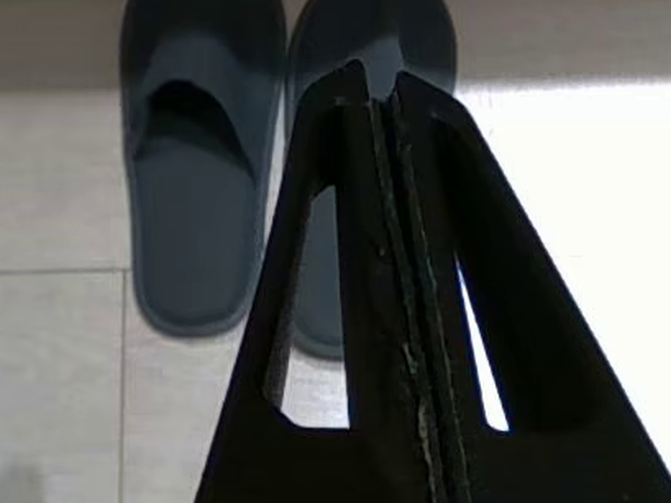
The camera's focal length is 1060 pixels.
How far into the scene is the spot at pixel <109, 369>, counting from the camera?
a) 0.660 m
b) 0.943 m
a
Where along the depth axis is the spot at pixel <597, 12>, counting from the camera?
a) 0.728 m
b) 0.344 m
a
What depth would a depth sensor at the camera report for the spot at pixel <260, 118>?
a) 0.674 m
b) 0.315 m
a
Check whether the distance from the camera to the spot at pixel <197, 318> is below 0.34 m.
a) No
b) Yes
a
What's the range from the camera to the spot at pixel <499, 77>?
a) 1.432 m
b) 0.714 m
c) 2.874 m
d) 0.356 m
b
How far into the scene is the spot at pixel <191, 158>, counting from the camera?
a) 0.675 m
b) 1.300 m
a
